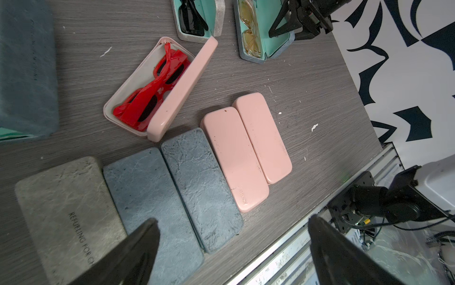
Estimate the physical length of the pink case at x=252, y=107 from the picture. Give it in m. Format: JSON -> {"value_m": 0.161}
